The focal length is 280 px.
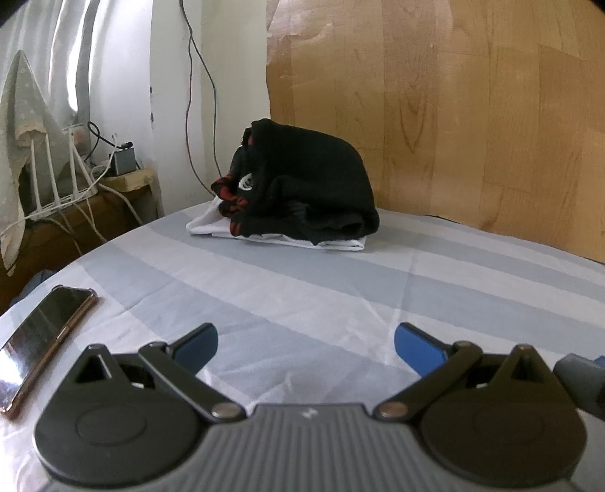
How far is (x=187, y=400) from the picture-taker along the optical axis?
0.060 metres

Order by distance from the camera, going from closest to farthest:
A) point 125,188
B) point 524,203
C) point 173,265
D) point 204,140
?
point 173,265 → point 524,203 → point 125,188 → point 204,140

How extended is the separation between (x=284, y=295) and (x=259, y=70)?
49.8 cm

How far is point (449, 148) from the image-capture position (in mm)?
397

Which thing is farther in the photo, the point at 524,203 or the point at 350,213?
the point at 524,203

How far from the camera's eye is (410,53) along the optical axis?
349 mm

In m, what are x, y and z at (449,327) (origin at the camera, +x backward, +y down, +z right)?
(-0.196, 0.051, 0.110)

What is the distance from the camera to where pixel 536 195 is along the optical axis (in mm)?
344

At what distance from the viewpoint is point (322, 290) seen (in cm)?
24.7

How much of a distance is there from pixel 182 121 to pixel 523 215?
0.729m

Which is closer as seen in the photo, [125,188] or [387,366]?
[387,366]

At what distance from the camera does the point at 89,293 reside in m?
0.222

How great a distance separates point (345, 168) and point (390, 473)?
13.52 inches

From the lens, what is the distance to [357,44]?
1.243 feet

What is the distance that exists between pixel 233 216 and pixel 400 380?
0.253m

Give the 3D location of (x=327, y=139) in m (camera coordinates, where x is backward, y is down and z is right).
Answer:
(-0.365, -0.170, 0.027)

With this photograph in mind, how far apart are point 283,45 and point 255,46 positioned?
0.072 meters

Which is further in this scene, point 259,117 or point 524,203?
point 259,117

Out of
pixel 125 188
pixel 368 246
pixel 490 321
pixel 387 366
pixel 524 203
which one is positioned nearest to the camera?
pixel 387 366

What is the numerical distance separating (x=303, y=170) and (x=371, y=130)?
0.197 m

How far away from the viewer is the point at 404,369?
165 mm

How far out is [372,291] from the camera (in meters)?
0.245

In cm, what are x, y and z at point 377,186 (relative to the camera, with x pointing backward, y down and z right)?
(-48.9, -13.8, 12.5)
